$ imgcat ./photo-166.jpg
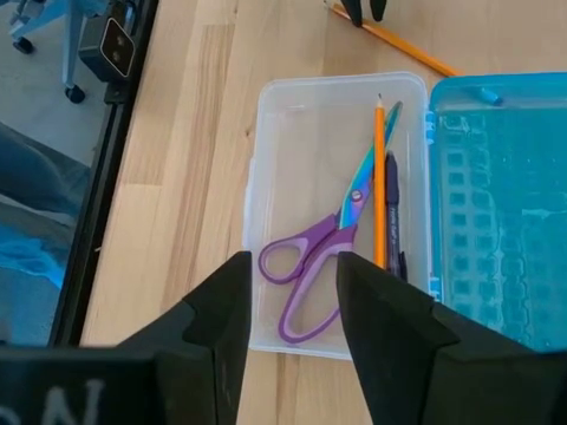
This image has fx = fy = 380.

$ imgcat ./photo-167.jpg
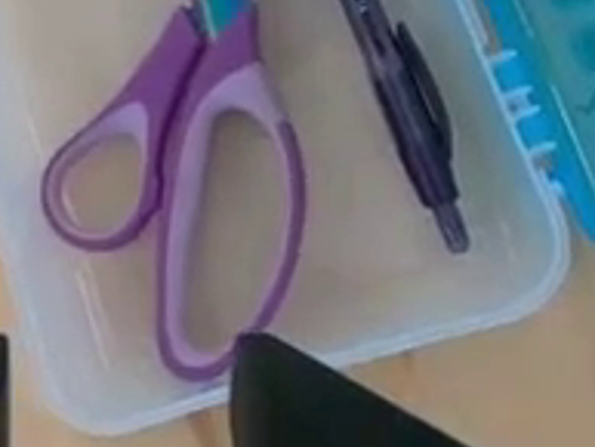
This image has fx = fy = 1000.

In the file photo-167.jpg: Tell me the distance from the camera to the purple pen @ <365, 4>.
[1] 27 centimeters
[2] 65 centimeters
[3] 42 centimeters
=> 1
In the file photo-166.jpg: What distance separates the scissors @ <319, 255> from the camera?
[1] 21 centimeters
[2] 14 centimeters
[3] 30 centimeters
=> 3
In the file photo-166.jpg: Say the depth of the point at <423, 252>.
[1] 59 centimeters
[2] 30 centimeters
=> 2
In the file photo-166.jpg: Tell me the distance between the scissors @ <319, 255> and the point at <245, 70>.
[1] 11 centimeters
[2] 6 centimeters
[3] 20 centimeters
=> 3
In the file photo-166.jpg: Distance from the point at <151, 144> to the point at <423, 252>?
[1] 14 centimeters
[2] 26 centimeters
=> 2
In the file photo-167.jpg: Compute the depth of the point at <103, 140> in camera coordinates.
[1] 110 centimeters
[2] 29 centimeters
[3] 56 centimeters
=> 2
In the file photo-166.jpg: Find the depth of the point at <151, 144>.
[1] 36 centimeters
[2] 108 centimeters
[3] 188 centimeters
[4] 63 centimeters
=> 1
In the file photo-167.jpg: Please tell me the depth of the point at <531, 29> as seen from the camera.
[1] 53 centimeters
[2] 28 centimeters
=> 2
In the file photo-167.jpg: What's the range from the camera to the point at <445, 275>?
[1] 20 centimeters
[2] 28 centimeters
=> 2
